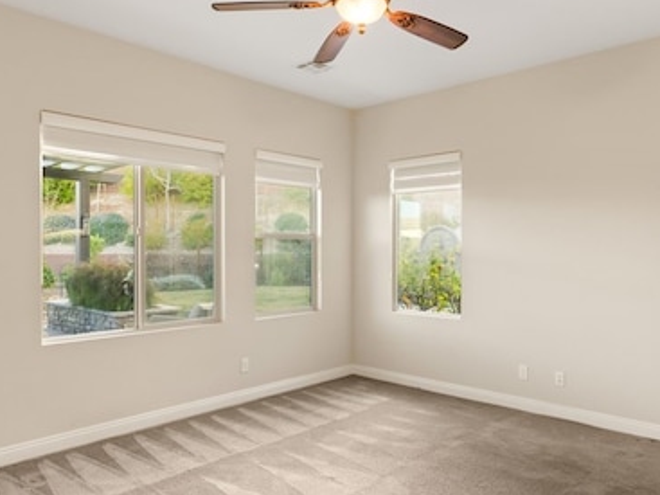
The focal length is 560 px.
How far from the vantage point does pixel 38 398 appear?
365 cm

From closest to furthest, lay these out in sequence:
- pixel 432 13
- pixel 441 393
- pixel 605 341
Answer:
pixel 432 13 → pixel 605 341 → pixel 441 393

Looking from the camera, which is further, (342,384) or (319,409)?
(342,384)

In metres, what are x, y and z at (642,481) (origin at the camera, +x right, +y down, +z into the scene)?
(1.81, 1.35, 3.19)

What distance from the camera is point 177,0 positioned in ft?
10.9

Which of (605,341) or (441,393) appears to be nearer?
(605,341)

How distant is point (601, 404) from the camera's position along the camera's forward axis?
413cm

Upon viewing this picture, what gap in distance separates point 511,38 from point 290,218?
255 cm

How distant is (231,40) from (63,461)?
2986 millimetres

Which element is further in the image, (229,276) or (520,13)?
(229,276)

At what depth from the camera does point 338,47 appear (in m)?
2.92

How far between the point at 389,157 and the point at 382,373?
7.12ft

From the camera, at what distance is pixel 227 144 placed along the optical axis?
4.70 metres

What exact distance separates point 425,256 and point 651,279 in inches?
79.8

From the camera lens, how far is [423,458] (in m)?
3.59

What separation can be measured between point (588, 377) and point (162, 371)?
3239 mm

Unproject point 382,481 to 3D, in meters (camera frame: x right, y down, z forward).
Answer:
(0.31, 1.35, 3.24)

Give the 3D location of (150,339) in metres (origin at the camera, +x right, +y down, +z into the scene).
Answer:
(-1.34, 0.68, 4.22)

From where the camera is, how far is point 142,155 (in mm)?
4154

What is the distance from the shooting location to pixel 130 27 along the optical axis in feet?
12.4

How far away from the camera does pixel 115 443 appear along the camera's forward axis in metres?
3.86

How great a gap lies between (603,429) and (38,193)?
4.27 metres

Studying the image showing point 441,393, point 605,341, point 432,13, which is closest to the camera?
point 432,13
